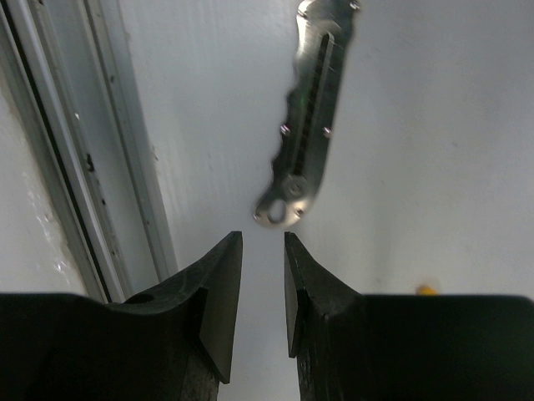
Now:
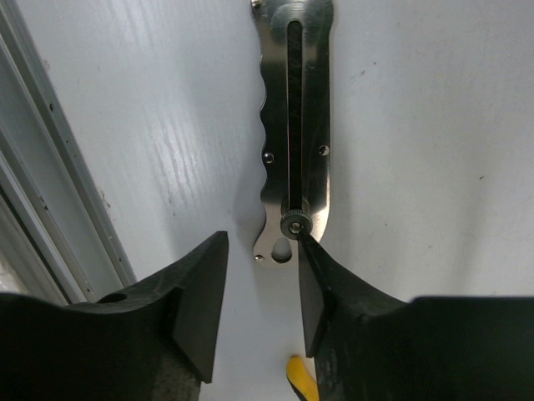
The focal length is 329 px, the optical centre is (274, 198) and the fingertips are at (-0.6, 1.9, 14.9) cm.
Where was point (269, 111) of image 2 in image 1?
[294, 96]
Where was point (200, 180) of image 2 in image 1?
[237, 139]
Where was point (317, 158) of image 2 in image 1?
[321, 138]
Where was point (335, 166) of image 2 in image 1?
[331, 145]
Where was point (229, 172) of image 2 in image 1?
[256, 134]
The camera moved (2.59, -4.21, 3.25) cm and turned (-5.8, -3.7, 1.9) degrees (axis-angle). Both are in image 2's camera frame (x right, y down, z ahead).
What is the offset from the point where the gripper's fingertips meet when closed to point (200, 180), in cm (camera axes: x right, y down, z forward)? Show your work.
Same point in image 1: (237, 139)
Lens distortion: small
Corrected for the turn = (237, 139) rotated by (5.8, 3.7, -1.9) degrees = (255, 105)
Shift in y = 105 - 180 = -75 px
Pixels from centre = 105 - 198 = -93 px
Depth = (focal length * move down - pixels from centre * move ahead) / shift = (329 * (-4.21) - (-93) * 3.25) / (-75) = (-1385.09 - (-302.25)) / (-75) = -1082.84 / (-75) = 14.4 cm
Right of the camera = (x - centre x) * depth / focal length = (200 - 274) * 14.4 / 329 = -3.2 cm
Down from the camera = (y - centre y) * depth / focal length = (180 - 198) * 14.4 / 329 = -0.8 cm
Offset = (right, down, depth) - fingertips = (-3.2, -0.8, 14.4) - (-0.6, 1.9, 14.9) = (-2.6, -2.7, -0.5) cm
If I closed now, would that point be between the fingertips? no
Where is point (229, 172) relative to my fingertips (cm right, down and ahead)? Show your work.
Same point in image 1: (256, 134)
Lens distortion: small
Corrected for the turn = (256, 134) rotated by (5.8, 3.7, -1.9) degrees = (274, 99)
Shift in y = 99 - 172 = -73 px
Pixels from centre = 99 - 198 = -99 px
Depth = (focal length * move down - pixels from centre * move ahead) / shift = (329 * (-4.21) - (-99) * 3.25) / (-73) = (-1385.09 - (-321.75)) / (-73) = -1063.34 / (-73) = 14.6 cm
Right of the camera = (x - centre x) * depth / focal length = (229 - 274) * 14.6 / 329 = -2.0 cm
Down from the camera = (y - centre y) * depth / focal length = (172 - 198) * 14.6 / 329 = -1.2 cm
Offset = (right, down, depth) - fingertips = (-2.0, -1.2, 14.6) - (-0.6, 1.9, 14.9) = (-1.4, -3.1, -0.3) cm
If I closed now, would that point be between the fingertips? no
